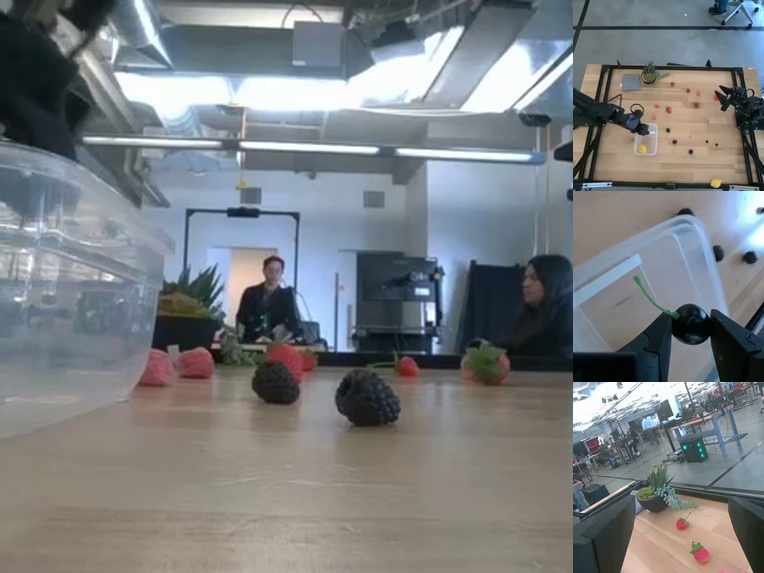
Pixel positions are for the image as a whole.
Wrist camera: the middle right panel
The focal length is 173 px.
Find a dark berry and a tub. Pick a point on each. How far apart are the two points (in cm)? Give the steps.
Dark berry: pixel (690, 323), depth ≈ 9.7 cm
Tub: pixel (700, 254), depth ≈ 25.8 cm
Gap across the image ≈ 7.9 cm
Depth gap = 25.8 - 9.7 = 16.1 cm
Straight-line distance = √(gap across the image² + depth gap²) = √(7.9² + 16.1²) = 17.9 cm
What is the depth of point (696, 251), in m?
0.251
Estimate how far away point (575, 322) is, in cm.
16.3
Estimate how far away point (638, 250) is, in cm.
19.3
